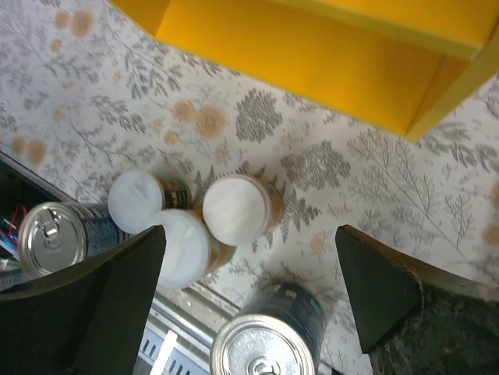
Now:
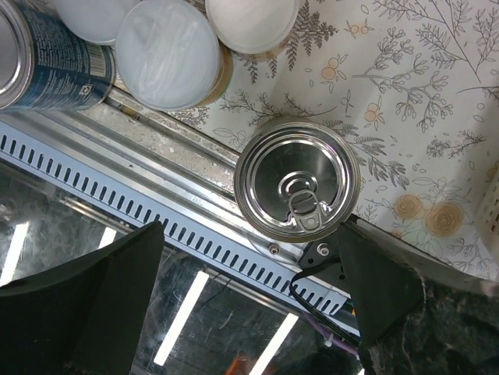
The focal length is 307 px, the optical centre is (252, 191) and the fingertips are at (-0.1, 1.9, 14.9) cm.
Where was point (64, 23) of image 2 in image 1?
[112, 219]
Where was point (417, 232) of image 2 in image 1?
out of view
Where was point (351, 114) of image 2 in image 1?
[340, 282]
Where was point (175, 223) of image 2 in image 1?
[188, 371]
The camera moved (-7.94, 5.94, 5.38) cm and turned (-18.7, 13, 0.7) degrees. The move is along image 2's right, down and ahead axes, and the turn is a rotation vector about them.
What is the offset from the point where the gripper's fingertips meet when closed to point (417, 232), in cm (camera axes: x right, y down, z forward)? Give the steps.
Same point in image 1: out of view, so can't triangulate
Depth ≈ 32.6 cm
Right of the camera ≈ 17.8 cm
Down from the camera ≈ 4.4 cm
From the fingertips = (right, down, depth) - fingertips = (17.8, 4.4, 32.6) - (-0.1, 1.9, 14.9) = (17.9, 2.5, 17.7) cm
Between the fingers? no
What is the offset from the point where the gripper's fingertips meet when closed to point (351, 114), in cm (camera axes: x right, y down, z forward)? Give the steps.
Same point in image 1: (340, 282)
Lens distortion: small
With the camera's turn undone = (340, 282) rotated by (18.7, -13, -0.7) degrees = (266, 177)
Parallax in x = 266 - 351 = -85 px
Pixels from centre = 266 - 252 = 14 px
Depth = (focal length * move right - pixels from centre * move ahead) / parallax = (307 * (-7.94) - 14 * 5.38) / (-85) = (-2437.58 - 75.32) / (-85) = -2512.9 / (-85) = 29.6 cm
Right of the camera = (x - centre x) * depth / focal length = (351 - 252) * 29.6 / 307 = 9.5 cm
Down from the camera = (y - centre y) * depth / focal length = (114 - 191) * 29.6 / 307 = -7.4 cm
From the fingertips = (right, down, depth) - fingertips = (9.5, -7.4, 29.6) - (-0.1, 1.9, 14.9) = (9.6, -9.3, 14.7) cm
Between the fingers? no
